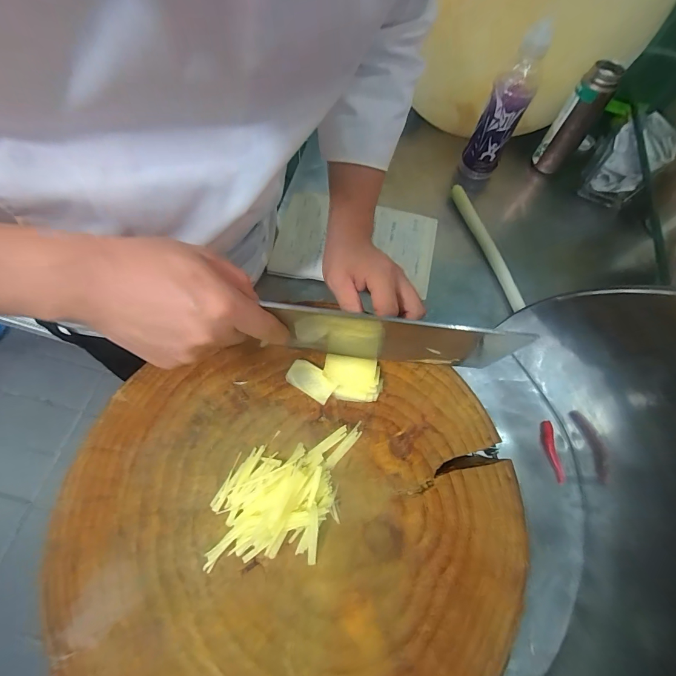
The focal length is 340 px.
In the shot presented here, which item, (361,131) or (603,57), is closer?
(361,131)

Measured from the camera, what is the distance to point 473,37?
1.897ft

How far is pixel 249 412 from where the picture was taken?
0.346 m

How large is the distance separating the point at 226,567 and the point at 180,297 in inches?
9.18

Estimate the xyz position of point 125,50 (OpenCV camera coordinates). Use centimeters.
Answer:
(-11.0, -14.8, 17.7)

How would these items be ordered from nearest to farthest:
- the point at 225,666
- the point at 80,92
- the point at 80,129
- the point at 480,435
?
the point at 80,92
the point at 80,129
the point at 225,666
the point at 480,435

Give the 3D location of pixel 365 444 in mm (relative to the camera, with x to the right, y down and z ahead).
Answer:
(27, 105, 337)

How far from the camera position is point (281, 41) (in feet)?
0.653

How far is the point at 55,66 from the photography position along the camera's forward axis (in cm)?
17.7

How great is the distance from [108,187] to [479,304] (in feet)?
1.670

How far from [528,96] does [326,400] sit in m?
0.556

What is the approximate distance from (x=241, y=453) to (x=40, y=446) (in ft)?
3.958

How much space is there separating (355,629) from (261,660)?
7.6 centimetres

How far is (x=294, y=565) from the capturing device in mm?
294

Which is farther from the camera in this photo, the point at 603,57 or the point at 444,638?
the point at 603,57

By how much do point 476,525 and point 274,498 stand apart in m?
0.182

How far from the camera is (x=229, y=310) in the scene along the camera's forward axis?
0.234m

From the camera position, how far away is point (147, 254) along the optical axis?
218 mm

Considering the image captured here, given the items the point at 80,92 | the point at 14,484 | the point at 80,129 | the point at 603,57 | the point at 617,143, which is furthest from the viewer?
the point at 14,484

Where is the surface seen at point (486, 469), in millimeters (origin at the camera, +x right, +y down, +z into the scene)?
(143, 127, 331)

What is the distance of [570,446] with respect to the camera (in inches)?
18.29

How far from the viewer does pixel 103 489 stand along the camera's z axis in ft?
1.006
